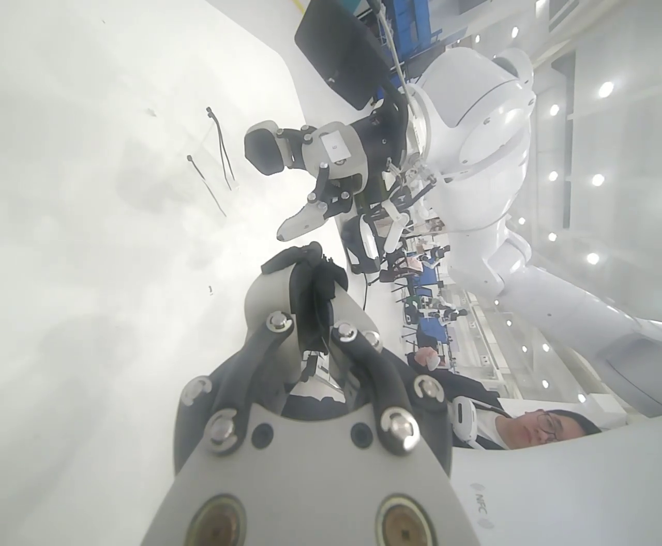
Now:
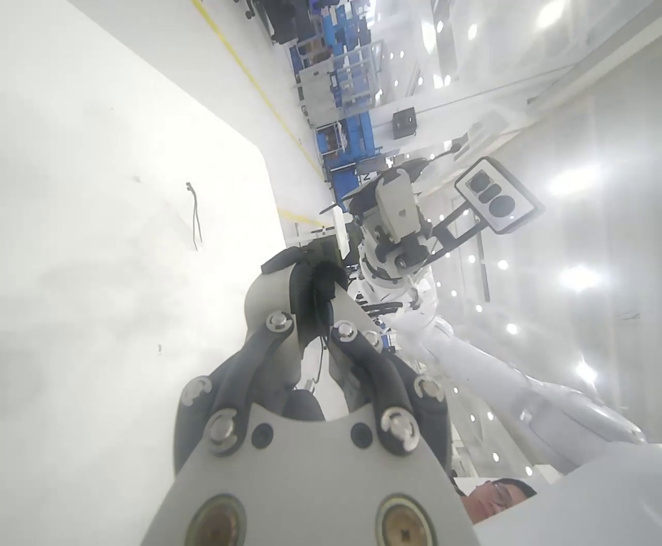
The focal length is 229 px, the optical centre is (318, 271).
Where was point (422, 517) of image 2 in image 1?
on the gripper
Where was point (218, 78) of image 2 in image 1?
out of view
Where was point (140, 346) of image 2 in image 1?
[191, 285]
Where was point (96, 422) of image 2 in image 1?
[167, 348]
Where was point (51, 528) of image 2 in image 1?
[152, 421]
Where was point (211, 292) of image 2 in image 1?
[249, 233]
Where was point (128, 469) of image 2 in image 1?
hidden
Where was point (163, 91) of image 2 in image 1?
out of view
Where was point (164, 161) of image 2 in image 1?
[175, 83]
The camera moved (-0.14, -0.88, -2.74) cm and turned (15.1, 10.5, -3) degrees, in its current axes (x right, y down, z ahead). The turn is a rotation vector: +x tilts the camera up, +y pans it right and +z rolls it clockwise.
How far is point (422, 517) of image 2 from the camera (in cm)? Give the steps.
Same point in image 1: it moves with the camera, so can't triangulate
Depth ≈ 4.6 cm
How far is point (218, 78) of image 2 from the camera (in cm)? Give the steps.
Same point in image 1: out of view, so can't triangulate
Depth ≈ 186.7 cm
